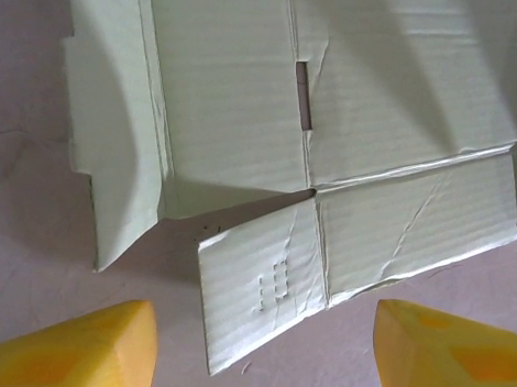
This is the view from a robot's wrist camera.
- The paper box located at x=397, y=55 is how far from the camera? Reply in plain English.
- Roughly 14.3 cm.
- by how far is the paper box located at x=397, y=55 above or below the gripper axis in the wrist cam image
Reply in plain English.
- Moving 4.1 cm up aligns it.
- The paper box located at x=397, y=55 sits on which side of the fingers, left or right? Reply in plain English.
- Right, I think.
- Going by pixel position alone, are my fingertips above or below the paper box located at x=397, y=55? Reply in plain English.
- In the photo, the fingertips are below the paper box located at x=397, y=55.
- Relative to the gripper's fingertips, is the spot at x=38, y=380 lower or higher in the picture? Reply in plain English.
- In the picture, the spot at x=38, y=380 appears lower than the gripper's fingertips.
